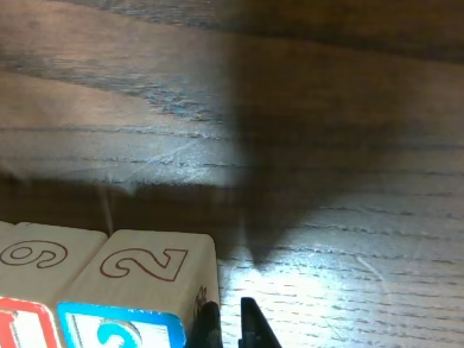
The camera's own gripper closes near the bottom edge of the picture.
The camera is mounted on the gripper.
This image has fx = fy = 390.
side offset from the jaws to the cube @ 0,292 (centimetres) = left 5
